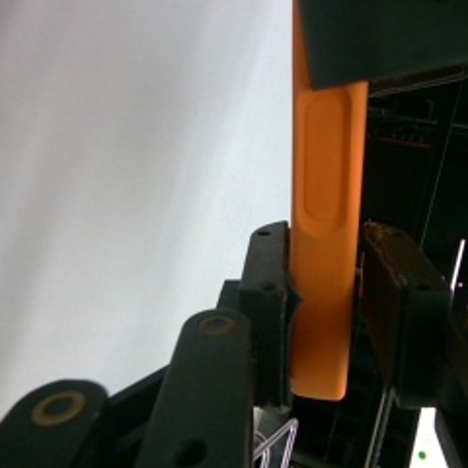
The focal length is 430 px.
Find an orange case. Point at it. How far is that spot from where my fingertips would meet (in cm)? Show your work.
Where the fingertips would meet: at (325, 258), depth ≈ 11.2 cm
Orange case: at (328, 112), depth ≈ 7.1 cm
Forward = object depth - fingertip depth = 7.1 - 11.2 = -4.1 cm
Right of the fingertips ≈ -0.3 cm
Down from the fingertips ≈ -2.7 cm
Straight-line distance = √(forward² + right² + down²) = √((-4.1)² + (-0.3)² + (-2.7)²) = 4.9 cm
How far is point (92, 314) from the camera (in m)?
0.189
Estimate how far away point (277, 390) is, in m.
0.078
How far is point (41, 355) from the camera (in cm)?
16.7
